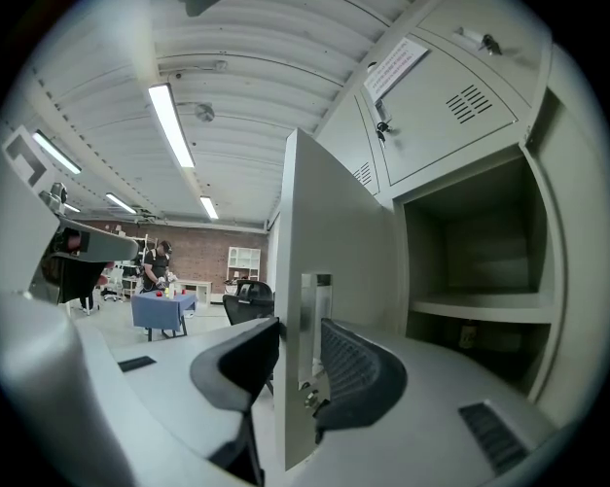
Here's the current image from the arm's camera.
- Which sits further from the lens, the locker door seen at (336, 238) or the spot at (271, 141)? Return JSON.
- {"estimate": "spot at (271, 141)"}
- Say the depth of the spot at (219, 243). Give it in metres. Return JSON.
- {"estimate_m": 4.282}
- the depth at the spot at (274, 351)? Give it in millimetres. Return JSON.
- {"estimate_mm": 92}
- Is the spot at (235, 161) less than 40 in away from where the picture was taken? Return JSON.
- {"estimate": false}
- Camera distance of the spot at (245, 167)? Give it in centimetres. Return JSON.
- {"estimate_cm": 223.0}
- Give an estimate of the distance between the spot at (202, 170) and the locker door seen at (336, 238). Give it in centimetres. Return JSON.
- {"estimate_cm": 301.6}
